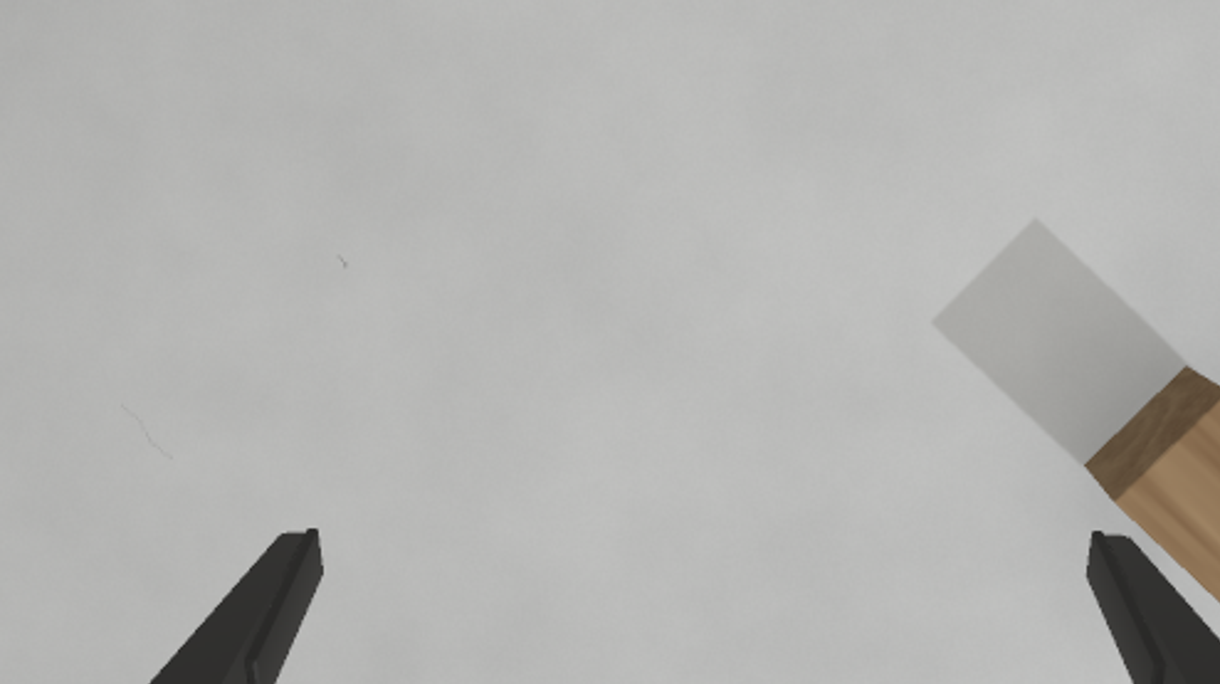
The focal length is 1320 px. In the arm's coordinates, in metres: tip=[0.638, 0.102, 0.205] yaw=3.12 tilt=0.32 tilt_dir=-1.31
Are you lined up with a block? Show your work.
Block: at (1211, 485)
Going straight down, the gripper lands at: (761, 359)
Gap right in the picture ≈ 0.086 m
Gap up in the picture ≈ -0.018 m
Picture right, in the arm's axes = (cos(yaw), sin(yaw)) = (cos(3.12), sin(3.12)) = (-1.000, 0.022)
Picture up, in the arm's axes = (-sin(yaw), cos(yaw)) = (-0.022, -1.000)
Move = gap right * picture right + gap up * picture up = 0.086 * (-1.000, 0.022) + (-0.018) * (-0.022, -1.000) = (-0.086, 0.020) m
New position = tip + move = (0.638, 0.102) + (-0.086, 0.020) = (0.552, 0.122) m
Length of the move = sqrt((-0.086)^2 + 0.020^2) = 0.088 m
Lined up (within 0.02 m)? 0.088 >= 0.02, so no
